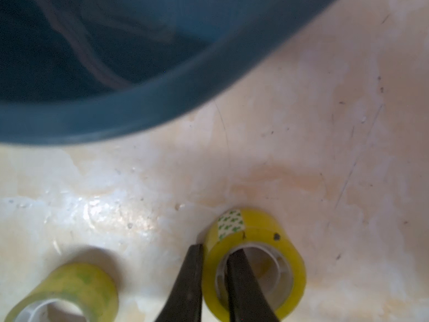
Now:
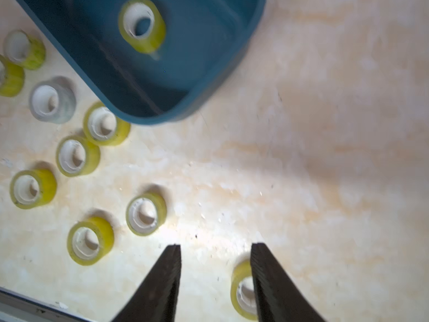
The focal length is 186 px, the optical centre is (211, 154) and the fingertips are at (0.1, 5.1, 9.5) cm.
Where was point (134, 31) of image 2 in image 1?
out of view
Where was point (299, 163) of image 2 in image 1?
[392, 220]
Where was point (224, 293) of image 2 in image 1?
out of view
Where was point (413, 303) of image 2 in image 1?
out of view
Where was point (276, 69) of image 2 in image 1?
[383, 23]
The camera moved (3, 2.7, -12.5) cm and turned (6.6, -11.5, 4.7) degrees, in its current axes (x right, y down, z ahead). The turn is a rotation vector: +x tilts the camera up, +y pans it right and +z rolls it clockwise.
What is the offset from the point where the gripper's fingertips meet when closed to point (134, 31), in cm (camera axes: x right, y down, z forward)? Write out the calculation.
Same point in image 1: out of view, so can't triangulate
Estimated depth ≈ 22.2 cm
Right of the camera ≈ -9.2 cm
Down from the camera ≈ -13.6 cm
From the fingertips = (right, down, depth) − fingertips = (-9.2, -13.6, 22.2) − (0.1, 5.1, 9.5) = (-9.3, -18.7, 12.7) cm
Would the fingertips close on that exact spot? no
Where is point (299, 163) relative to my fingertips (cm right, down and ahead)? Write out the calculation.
Same point in image 1: (392, 220)
Lens distortion: small
With the camera's turn undone = (392, 220) rotated by (-6.6, 11.5, -4.7) degrees = (507, 246)
Disparity in x = 507 − 299 = 208 px
Pixels from centre = 507 − 211 = 296 px
Depth = (focal length × move right − pixels from centre × move ahead) ÷ disparity = (186 × 3 − 296 × (-12.5)) ÷ 208 = (558 − (-3700)) ÷ 208 = 4258 ÷ 208 = 20.5 cm
Right of the camera = (x − centre x) × depth ÷ focal length = (299 − 211) × 20.5 ÷ 186 = 9.7 cm
Down from the camera = (y − centre y) × depth ÷ focal length = (163 − 154) × 20.5 ÷ 186 = 1.0 cm
From the fingertips = (right, down, depth) − fingertips = (9.7, 1.0, 20.5) − (0.1, 5.1, 9.5) = (9.6, -4.1, 11.0) cm
Would the fingertips close on that exact spot? no
